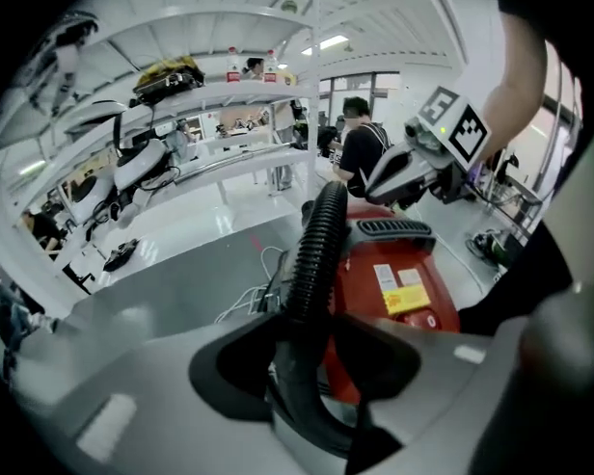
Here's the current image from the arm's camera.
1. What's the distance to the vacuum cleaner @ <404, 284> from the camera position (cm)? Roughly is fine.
14
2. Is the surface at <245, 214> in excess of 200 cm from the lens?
No.
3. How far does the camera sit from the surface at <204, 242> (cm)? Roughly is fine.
91
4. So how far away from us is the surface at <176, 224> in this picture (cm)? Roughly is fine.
108
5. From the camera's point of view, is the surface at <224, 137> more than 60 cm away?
Yes.
